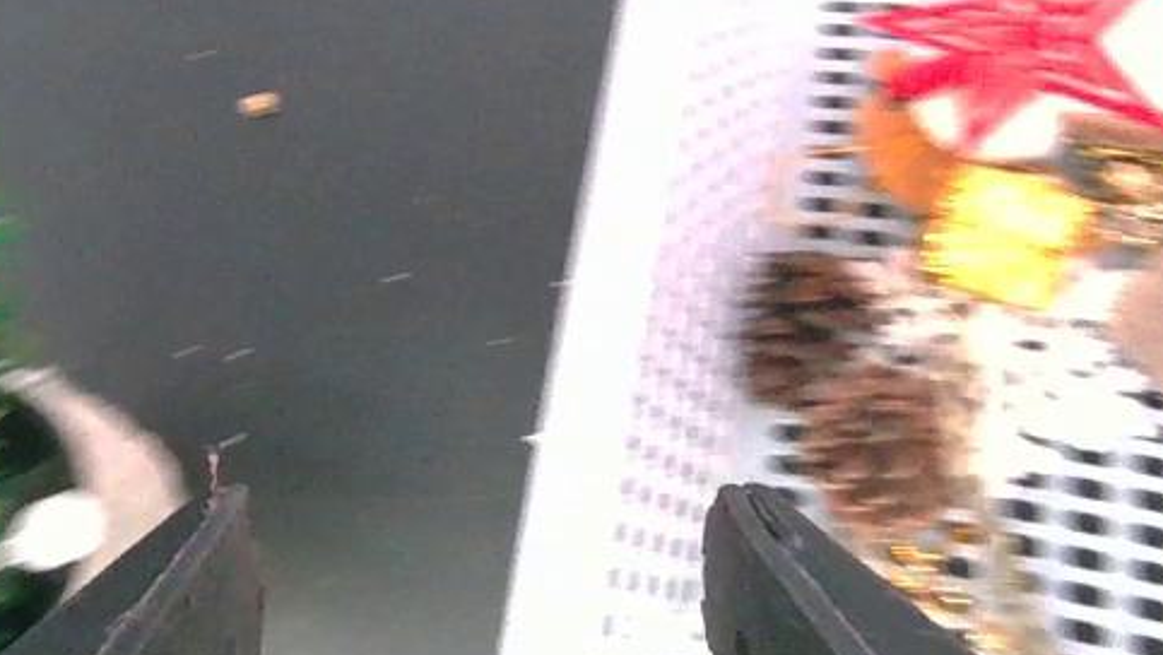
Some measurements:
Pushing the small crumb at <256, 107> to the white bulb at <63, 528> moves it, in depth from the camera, closer
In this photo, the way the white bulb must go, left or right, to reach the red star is right.
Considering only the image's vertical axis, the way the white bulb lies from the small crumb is down.
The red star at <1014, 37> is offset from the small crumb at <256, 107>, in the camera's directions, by 25.6 centimeters to the right, 1.1 centimeters up and 10.5 centimeters back.
